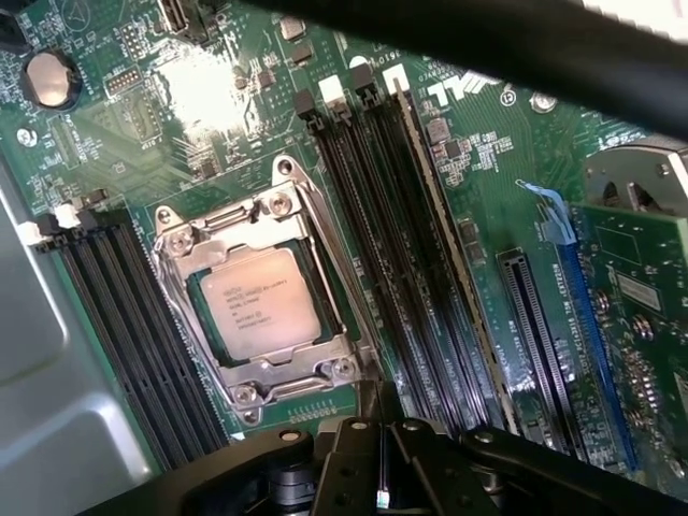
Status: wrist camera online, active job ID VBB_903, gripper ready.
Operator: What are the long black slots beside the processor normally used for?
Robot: They normally hold memory modules (RAM).
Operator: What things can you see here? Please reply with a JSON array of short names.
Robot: ["green circuit board", "processor", "metal socket frame", "black memory slots", "coin cell battery", "blue cable or strap", "black gripper", "grey metal panel"]
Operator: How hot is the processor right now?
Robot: I can't tell its temperature from a photo.
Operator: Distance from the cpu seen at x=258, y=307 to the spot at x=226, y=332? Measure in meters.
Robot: Approx. 0.02 metres
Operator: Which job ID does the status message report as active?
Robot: The active job ID is VBB_903.
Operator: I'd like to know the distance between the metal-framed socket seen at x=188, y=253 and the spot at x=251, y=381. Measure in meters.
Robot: Approx. 0.06 metres
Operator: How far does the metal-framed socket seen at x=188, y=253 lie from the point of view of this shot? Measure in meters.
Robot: Approx. 0.17 metres
